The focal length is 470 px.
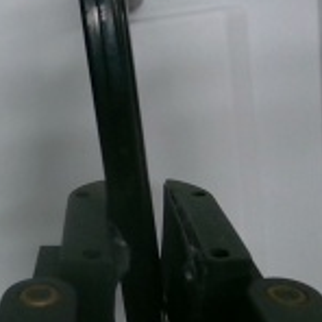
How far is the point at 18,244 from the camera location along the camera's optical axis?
0.145 meters

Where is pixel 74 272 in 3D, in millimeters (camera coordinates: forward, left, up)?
(75, 14, -18)

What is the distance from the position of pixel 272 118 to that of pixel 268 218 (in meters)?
0.033

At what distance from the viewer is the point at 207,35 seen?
15.1 cm

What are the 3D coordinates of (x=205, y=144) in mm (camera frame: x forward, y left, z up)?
(157, -14, 5)

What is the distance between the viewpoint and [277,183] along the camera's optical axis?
0.164 m

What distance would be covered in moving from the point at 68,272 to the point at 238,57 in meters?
0.101

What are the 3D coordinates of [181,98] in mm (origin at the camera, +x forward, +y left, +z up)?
(153, -6, 19)

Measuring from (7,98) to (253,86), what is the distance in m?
0.077

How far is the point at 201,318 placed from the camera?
0.257 ft

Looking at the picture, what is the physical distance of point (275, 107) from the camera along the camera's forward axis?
0.522 ft

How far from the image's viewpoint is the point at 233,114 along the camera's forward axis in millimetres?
157

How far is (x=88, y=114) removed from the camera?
0.144 metres

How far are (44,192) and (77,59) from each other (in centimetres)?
4.2

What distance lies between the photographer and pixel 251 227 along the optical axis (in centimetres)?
16.6

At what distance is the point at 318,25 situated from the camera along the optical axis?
157 millimetres
